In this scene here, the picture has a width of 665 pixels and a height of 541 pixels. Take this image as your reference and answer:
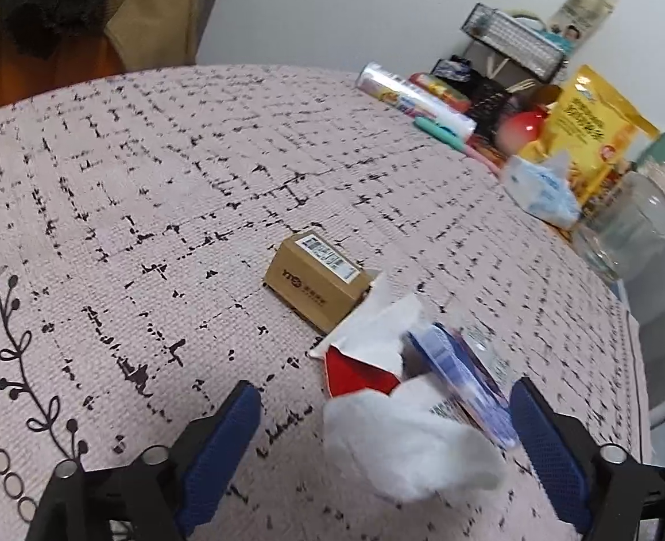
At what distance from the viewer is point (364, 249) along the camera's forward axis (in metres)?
0.24

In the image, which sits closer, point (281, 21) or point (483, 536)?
point (483, 536)

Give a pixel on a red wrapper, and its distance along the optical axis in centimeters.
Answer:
(360,378), 15.0 centimeters

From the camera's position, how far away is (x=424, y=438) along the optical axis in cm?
11.4

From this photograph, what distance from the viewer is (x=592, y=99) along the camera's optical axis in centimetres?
48.9

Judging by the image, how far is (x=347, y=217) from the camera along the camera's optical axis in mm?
260

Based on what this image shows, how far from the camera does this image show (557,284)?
0.35 metres

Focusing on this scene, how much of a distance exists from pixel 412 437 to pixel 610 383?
1.002 ft

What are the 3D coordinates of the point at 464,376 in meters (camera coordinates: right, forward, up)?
(0.056, 0.140, -0.046)

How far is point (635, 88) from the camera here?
57.8 centimetres

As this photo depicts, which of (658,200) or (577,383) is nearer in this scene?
(577,383)

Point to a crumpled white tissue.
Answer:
(412, 444)

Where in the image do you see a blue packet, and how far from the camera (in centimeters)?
(467, 375), 14.0 centimeters

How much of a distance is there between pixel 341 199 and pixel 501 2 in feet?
3.11

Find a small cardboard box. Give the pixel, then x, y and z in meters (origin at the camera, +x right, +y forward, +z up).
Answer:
(320, 276), at (-0.006, 0.166, -0.003)

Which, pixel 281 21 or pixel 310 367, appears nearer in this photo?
pixel 310 367

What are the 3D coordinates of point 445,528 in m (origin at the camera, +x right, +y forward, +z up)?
(0.049, 0.127, -0.121)

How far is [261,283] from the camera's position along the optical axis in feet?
0.61

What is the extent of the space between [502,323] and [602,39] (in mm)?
938

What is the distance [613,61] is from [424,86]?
63.3 cm

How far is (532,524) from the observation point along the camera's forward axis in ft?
0.45

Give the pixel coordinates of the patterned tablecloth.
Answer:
[96,219]
